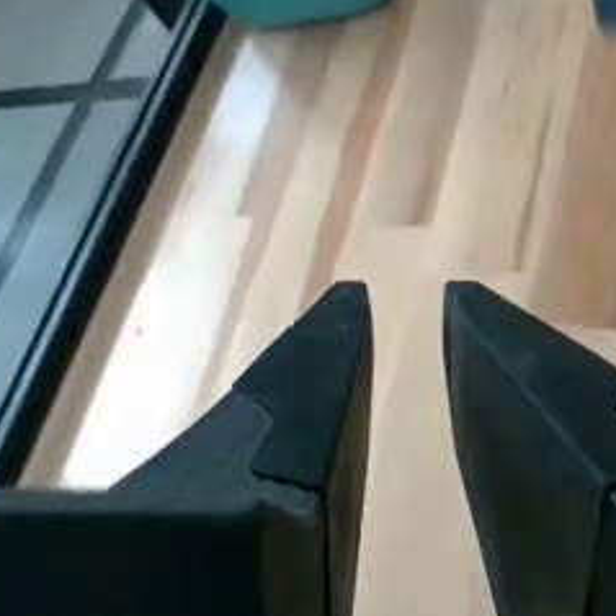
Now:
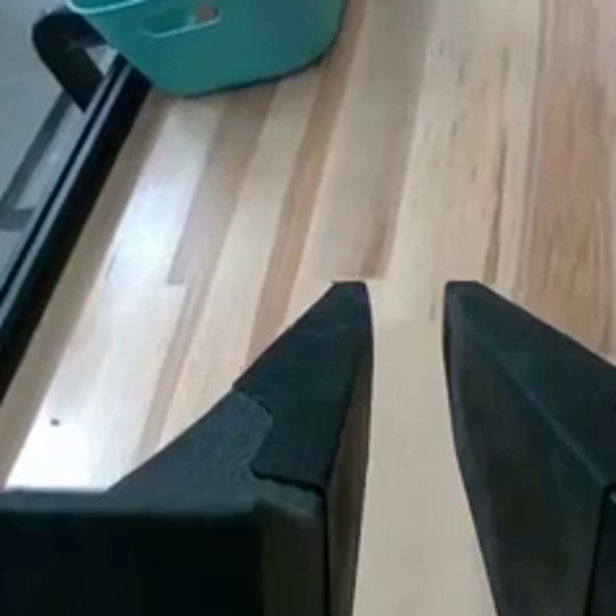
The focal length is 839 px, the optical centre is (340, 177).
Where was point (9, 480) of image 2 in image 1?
[103, 377]
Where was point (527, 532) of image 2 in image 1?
on the gripper
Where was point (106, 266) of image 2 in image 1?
[186, 192]
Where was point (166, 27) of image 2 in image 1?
out of view
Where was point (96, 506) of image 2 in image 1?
on the gripper
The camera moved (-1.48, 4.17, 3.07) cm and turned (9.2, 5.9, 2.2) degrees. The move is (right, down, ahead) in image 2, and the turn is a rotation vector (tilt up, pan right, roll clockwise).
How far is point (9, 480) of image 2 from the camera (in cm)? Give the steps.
Match in image 1: (103, 377)
Lens distortion: small
Without the rotation = (103, 377) rotated by (-9.2, -5.9, -2.2) degrees = (1, 549)
Disparity in y = 549 - 480 = 69 px
Pixels from centre = 549 - 177 = 372 px
Depth = (focal length * move down - pixels from centre * move ahead) / disparity = (839 * 4.17 - 372 * 3.07) / 69 = (3498.63 - 1142.04) / 69 = 2356.59 / 69 = 34.2 cm
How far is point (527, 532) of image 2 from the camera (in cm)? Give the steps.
Match in image 1: it moves with the camera, so can't triangulate
Depth by eye ≈ 7.5 cm
